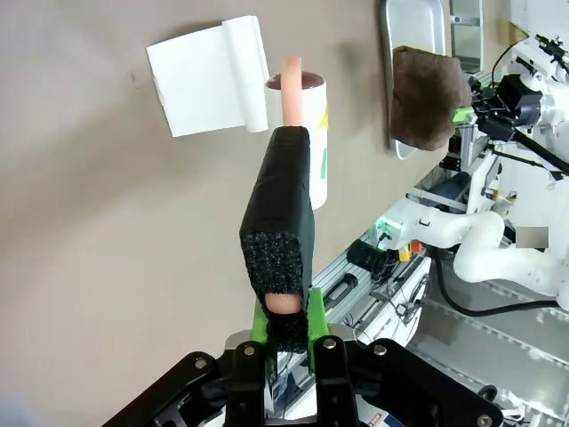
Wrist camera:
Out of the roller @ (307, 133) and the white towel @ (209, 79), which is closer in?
roller

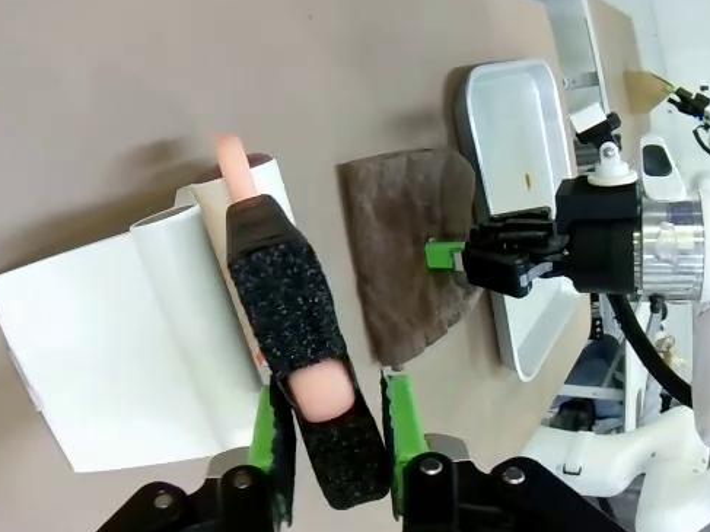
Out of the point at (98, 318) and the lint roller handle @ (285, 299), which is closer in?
lint roller handle @ (285, 299)

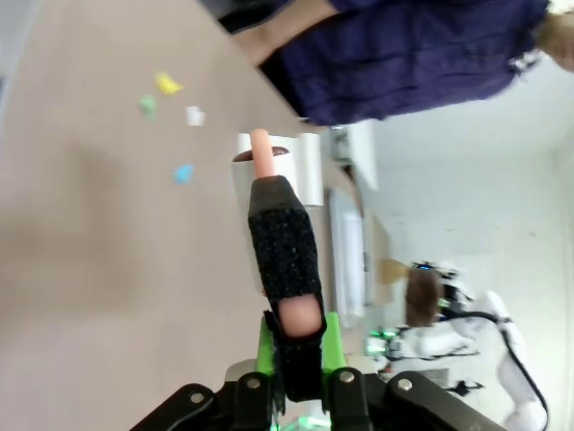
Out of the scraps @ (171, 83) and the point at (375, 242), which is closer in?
scraps @ (171, 83)

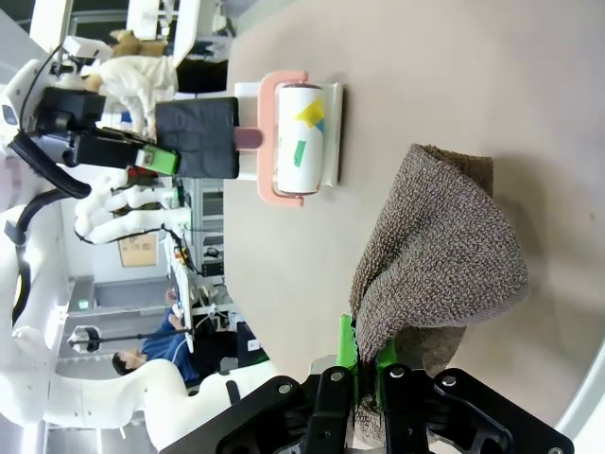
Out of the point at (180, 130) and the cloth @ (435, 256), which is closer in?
cloth @ (435, 256)

